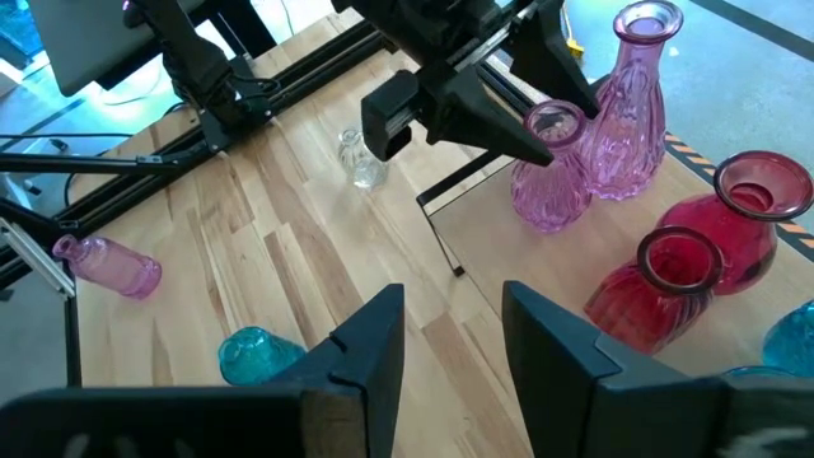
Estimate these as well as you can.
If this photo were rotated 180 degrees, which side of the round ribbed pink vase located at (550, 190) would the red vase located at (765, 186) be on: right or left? Left.
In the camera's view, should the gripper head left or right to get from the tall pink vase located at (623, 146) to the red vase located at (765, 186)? Right.
